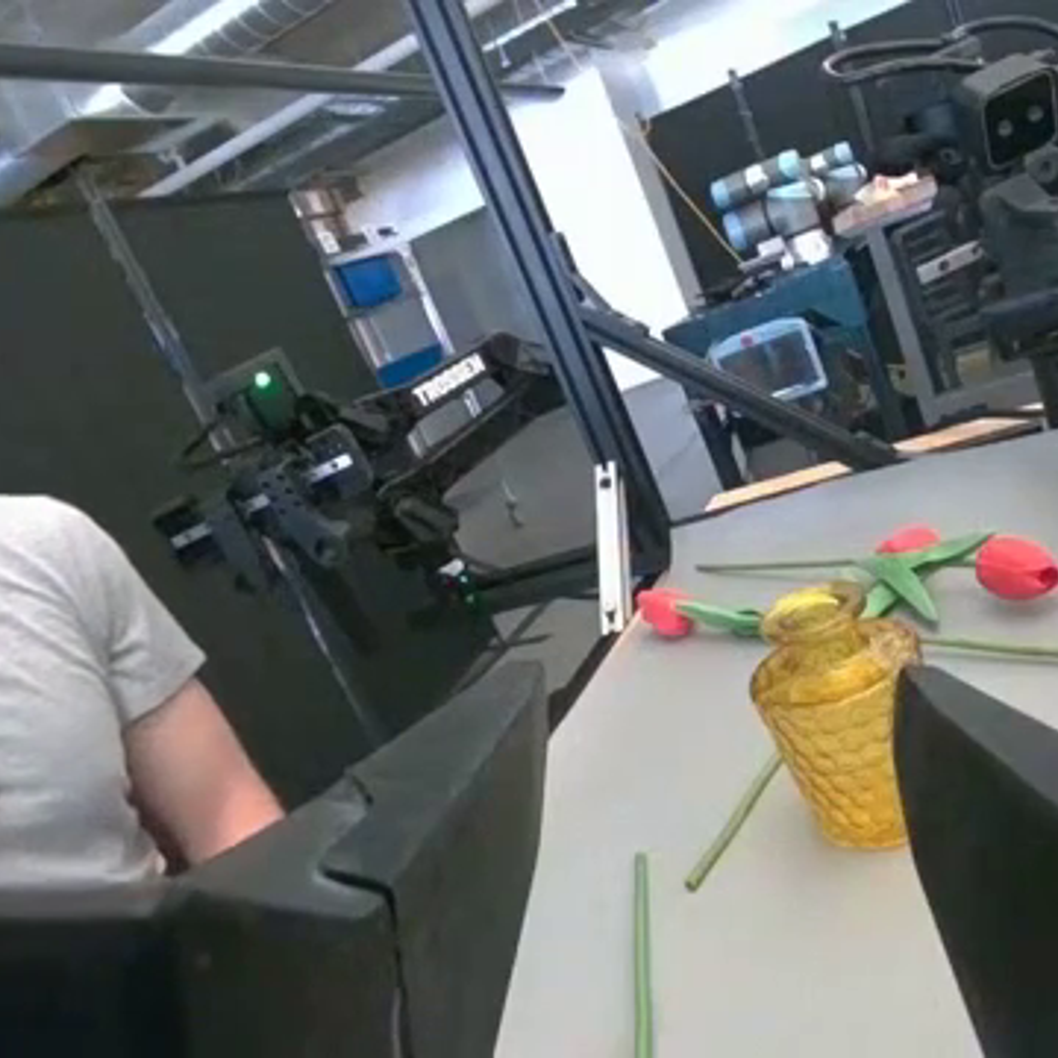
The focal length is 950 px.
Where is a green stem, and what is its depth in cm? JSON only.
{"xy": [715, 850], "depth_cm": 42.4}
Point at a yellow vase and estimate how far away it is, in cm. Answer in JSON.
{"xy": [827, 674], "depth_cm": 37.2}
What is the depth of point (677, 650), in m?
0.645
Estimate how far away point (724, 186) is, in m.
2.612
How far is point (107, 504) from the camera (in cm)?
215.8
